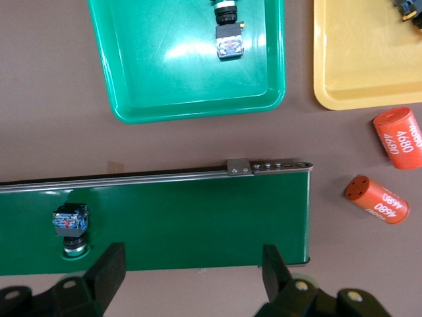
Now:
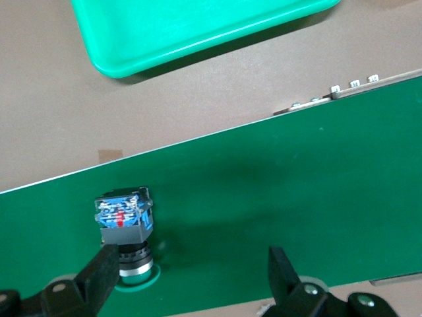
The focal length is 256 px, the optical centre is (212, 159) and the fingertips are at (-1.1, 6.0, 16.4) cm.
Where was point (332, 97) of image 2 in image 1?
[253, 173]
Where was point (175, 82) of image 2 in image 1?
[166, 128]
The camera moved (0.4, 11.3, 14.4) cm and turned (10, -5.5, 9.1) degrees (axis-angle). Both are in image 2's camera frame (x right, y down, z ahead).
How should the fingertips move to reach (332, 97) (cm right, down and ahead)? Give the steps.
Match in image 1: (253, 173)
Lens distortion: small
With the camera's turn undone = (253, 173) rotated by (-10, 5.5, -9.1) degrees = (285, 210)
Parallax in y = 210 − 97 = 113 px
Pixels from centre = 210 − 159 = 51 px
Depth = (focal length × move down − pixels from centre × move ahead) ÷ parallax = (256 × 11.3 − 51 × 14.4) ÷ 113 = (2892.8 − 734.4) ÷ 113 = 2158.4 ÷ 113 = 19.1 cm
Right of the camera = (x − centre x) × depth ÷ focal length = (332 − 212) × 19.1 ÷ 256 = 9.0 cm
Down from the camera = (y − centre y) × depth ÷ focal length = (97 − 159) × 19.1 ÷ 256 = -4.6 cm
Offset = (right, down, depth) − fingertips = (9.0, -4.6, 19.1) − (-1.1, 6.0, 16.4) = (10.1, -10.6, 2.7) cm
Is that point where the fingertips would close? no
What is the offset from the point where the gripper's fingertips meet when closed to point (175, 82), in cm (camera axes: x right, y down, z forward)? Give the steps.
Match in image 1: (166, 128)
Lens distortion: small
With the camera's turn undone = (166, 128) rotated by (-10, 5.5, -9.1) degrees = (190, 178)
Parallax in y = 178 − 82 = 96 px
Pixels from centre = 178 − 159 = 19 px
Depth = (focal length × move down − pixels from centre × move ahead) ÷ parallax = (256 × 11.3 − 19 × 14.4) ÷ 96 = (2892.8 − 273.6) ÷ 96 = 2619.2 ÷ 96 = 27.3 cm
Right of the camera = (x − centre x) × depth ÷ focal length = (175 − 212) × 27.3 ÷ 256 = -3.9 cm
Down from the camera = (y − centre y) × depth ÷ focal length = (82 − 159) × 27.3 ÷ 256 = -8.2 cm
Offset = (right, down, depth) − fingertips = (-3.9, -8.2, 27.3) − (-1.1, 6.0, 16.4) = (-2.8, -14.2, 10.9) cm
Is that point where the fingertips would close? no
